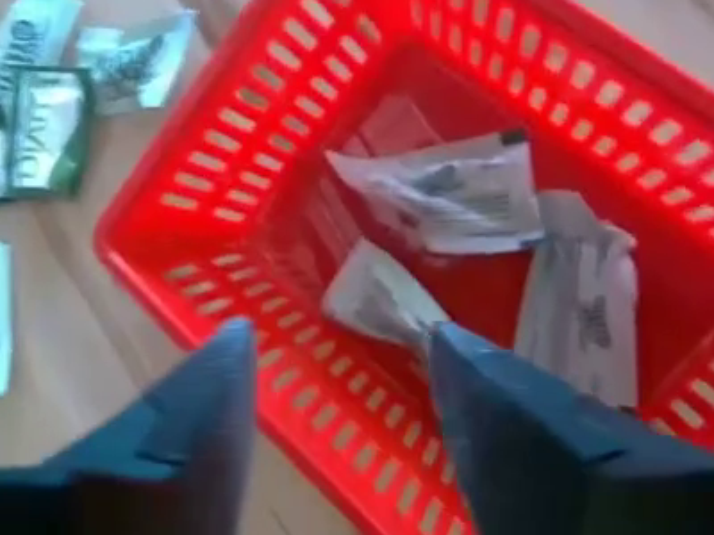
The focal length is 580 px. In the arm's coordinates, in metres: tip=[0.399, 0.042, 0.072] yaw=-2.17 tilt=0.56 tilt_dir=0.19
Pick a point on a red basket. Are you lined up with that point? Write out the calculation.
Red basket: pixel (395, 11)
Where the gripper would land: (425, 312)
Gap right in the image ~ -0.006 m
Gap up in the image ~ 0.087 m
Image right, in the arm's axes = (cos(yaw), sin(yaw)) = (cos(-2.17), sin(-2.17)) = (-0.564, -0.826)
Image up, in the arm's axes = (-sin(yaw), cos(yaw)) = (0.826, -0.564)
Move = gap right * image right + gap up * image up = -0.006 * (-0.564, -0.826) + 0.087 * (0.826, -0.564) = (0.075, -0.044) m
Target = tip + move = (0.399, 0.042) + (0.075, -0.044) = (0.474, -0.002) m
Length of the move = sqrt(0.075**2 + (-0.044)**2) = 0.087 m
Lined up (within 0.02 m)? 0.087 >= 0.02, so no
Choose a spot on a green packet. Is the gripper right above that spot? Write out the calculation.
Green packet: pixel (54, 88)
Where the gripper would land: (425, 312)
Gap right in the image ~ -0.140 m
Gap up in the image ~ 0.081 m
Image right, in the arm's axes = (cos(yaw), sin(yaw)) = (cos(-2.17), sin(-2.17)) = (-0.564, -0.826)
Image up, in the arm's axes = (-sin(yaw), cos(yaw)) = (0.826, -0.564)
Move = gap right * image right + gap up * image up = -0.140 * (-0.564, -0.826) + 0.081 * (0.826, -0.564) = (0.146, 0.070) m
Target = tip + move = (0.399, 0.042) + (0.146, 0.070) = (0.545, 0.112) m
Length of the move = sqrt(0.146**2 + 0.070**2) = 0.162 m
Lined up (within 0.02 m)? 0.162 >= 0.02, so no
